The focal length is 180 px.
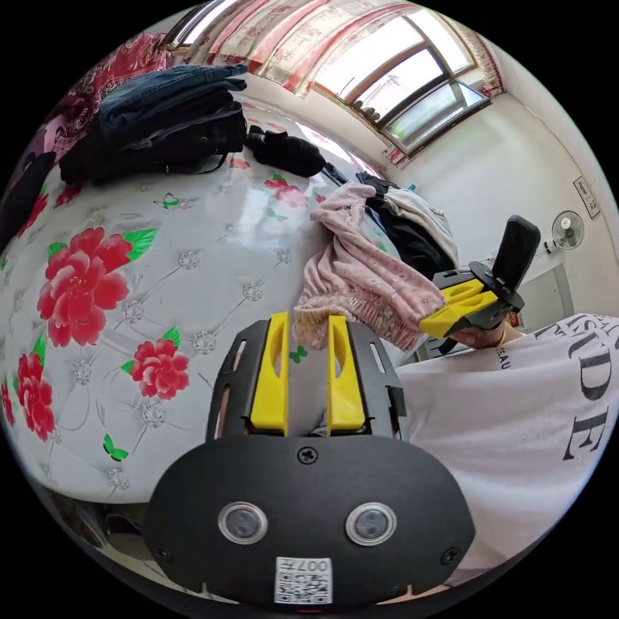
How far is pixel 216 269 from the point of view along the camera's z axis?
0.25m

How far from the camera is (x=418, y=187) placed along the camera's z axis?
1.56 meters

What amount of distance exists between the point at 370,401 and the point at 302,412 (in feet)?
0.68

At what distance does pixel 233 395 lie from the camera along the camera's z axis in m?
0.07

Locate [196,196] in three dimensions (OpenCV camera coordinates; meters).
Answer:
(-0.224, -0.230, 0.268)

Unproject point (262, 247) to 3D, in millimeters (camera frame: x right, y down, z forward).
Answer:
(-90, -125, 317)

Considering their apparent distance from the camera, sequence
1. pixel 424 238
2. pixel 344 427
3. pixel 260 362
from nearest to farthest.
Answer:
pixel 344 427 < pixel 260 362 < pixel 424 238

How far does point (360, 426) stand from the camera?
0.06 m

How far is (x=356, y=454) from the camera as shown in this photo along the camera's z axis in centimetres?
4.6

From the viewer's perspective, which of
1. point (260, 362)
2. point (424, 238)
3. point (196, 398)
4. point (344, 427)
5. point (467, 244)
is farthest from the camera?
point (467, 244)

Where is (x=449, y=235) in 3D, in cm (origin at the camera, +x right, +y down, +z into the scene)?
(75.6, -43.0, 75.9)

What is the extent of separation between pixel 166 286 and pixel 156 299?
0.02 meters

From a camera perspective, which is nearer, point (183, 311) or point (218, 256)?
point (183, 311)

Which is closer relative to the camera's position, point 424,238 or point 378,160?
point 424,238

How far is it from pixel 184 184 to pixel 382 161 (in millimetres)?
2395

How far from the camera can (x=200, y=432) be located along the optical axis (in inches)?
6.24

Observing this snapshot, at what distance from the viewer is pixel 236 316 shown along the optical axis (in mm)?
243

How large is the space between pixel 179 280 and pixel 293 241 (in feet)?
0.79

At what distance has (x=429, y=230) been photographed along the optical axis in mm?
708

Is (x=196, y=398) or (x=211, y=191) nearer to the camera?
(x=196, y=398)

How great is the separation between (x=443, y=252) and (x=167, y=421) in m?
1.08

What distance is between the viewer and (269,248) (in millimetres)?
326

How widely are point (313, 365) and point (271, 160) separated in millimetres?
587
